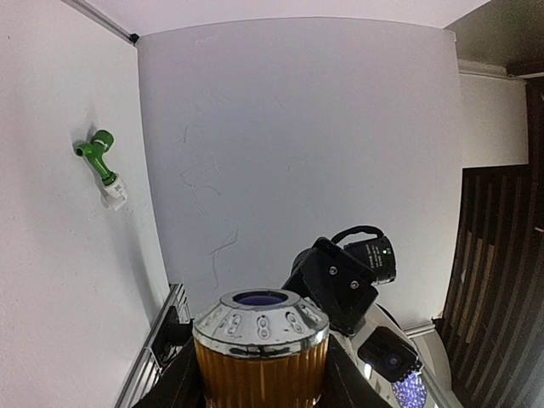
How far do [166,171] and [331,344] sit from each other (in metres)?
0.760

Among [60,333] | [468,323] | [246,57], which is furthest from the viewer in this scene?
[468,323]

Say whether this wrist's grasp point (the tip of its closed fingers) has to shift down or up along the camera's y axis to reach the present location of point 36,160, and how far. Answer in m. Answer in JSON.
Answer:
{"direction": "up", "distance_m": 0.104}

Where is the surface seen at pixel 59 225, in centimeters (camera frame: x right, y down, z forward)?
(-30.1, 3.9, 35.2)

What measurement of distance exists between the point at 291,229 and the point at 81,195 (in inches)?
22.21

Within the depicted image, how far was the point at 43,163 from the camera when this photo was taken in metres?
0.322

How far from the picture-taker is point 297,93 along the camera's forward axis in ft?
2.423

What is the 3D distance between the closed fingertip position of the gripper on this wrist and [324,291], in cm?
10.0

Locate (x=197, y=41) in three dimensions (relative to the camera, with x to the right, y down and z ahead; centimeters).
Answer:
(-18.3, -43.0, 69.6)

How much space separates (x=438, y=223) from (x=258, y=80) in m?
0.719

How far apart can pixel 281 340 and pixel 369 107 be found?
2.626 ft

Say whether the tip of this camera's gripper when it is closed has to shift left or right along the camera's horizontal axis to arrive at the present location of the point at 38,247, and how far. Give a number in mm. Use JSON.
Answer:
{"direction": "left", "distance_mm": 299}

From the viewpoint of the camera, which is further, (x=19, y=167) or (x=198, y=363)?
(x=19, y=167)

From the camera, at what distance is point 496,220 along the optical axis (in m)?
1.772

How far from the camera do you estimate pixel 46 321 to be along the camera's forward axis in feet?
0.932

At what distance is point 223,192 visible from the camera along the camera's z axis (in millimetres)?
793

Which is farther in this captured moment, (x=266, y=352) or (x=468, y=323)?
(x=468, y=323)

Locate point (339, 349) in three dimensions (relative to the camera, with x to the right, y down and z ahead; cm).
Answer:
(2.3, 4.7, 8.0)

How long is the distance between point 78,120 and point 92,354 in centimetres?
39.2

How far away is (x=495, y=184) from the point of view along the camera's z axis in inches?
70.77

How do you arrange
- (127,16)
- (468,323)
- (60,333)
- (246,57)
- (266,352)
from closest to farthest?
(266,352), (60,333), (127,16), (246,57), (468,323)

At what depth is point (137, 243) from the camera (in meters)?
0.630

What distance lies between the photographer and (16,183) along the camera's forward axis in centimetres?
26.6

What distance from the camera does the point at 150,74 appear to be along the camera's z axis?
70.7cm

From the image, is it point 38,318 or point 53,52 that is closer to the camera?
point 38,318

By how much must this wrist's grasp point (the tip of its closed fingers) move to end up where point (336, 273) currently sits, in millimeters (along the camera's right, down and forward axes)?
(55, 6, 122)

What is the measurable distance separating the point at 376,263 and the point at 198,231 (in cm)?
60.4
